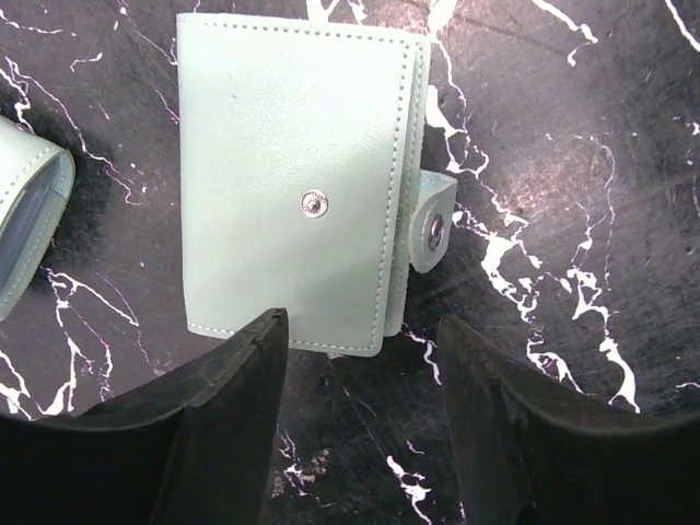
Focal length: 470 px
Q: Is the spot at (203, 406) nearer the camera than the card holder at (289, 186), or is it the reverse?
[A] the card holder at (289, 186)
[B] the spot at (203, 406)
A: B
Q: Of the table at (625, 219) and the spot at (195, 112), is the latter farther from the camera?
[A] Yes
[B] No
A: B
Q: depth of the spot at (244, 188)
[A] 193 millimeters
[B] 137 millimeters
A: B
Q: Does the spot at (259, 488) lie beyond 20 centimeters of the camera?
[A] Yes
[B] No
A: B
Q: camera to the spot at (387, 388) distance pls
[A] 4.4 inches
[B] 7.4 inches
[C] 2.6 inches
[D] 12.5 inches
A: B
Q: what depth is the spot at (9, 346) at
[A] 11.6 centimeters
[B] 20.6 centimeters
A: B
